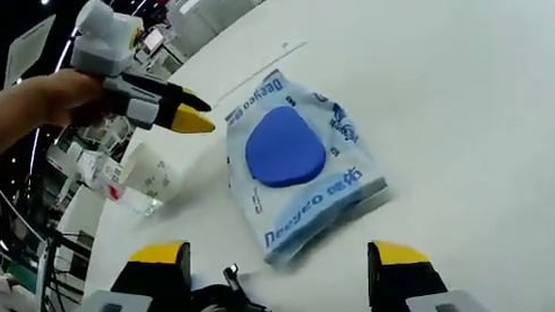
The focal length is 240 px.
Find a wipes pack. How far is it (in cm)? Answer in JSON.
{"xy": [302, 167], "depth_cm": 20.6}
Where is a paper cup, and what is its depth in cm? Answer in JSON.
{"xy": [149, 176], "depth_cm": 31.9}
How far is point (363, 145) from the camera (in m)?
0.191
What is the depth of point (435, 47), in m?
0.212
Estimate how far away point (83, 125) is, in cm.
20.9
